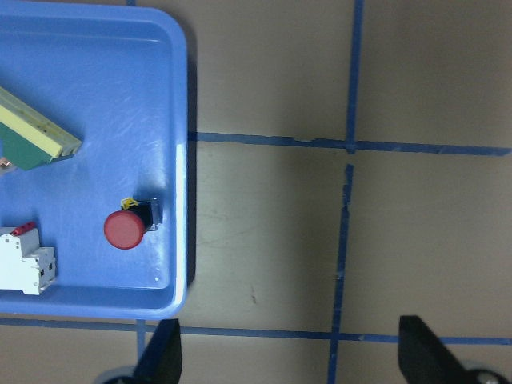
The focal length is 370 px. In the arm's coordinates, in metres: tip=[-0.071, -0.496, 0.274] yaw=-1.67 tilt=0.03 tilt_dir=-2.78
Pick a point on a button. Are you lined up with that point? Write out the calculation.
Button: pixel (123, 228)
Spot straight below the gripper: (267, 209)
Gap right in the picture ≈ -0.141 m
Gap up in the picture ≈ -0.001 m
Picture right, in the arm's axes = (cos(yaw), sin(yaw)) = (cos(-1.67), sin(-1.67)) = (-0.099, -0.995)
Picture up, in the arm's axes = (-sin(yaw), cos(yaw)) = (0.995, -0.099)
Move = gap right × picture right + gap up × picture up = -0.141 × (-0.099, -0.995) + (-0.001) × (0.995, -0.099) = (0.013, 0.140) m
Target = tip + move = (-0.071, -0.496) + (0.013, 0.140) = (-0.058, -0.356) m
Length of the move = √(0.013² + 0.140²) = 0.141 m
Lined up (within 0.02 m)? 0.141 ≥ 0.02, so no
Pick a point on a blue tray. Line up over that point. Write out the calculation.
Blue tray: pixel (102, 70)
Spot straight below the gripper: (267, 209)
Gap right in the picture ≈ -0.176 m
Gap up in the picture ≈ 0.158 m
Picture right, in the arm's axes = (cos(yaw), sin(yaw)) = (cos(-1.67), sin(-1.67)) = (-0.099, -0.995)
Picture up, in the arm's axes = (-sin(yaw), cos(yaw)) = (0.995, -0.099)
Move = gap right × picture right + gap up × picture up = -0.176 × (-0.099, -0.995) + 0.158 × (0.995, -0.099) = (0.175, 0.159) m
Target = tip + move = (-0.071, -0.496) + (0.175, 0.159) = (0.104, -0.337) m
Length of the move = √(0.175² + 0.159²) = 0.236 m
Lined up before the move (within 0.02 m)? 0.236 ≥ 0.02, so no
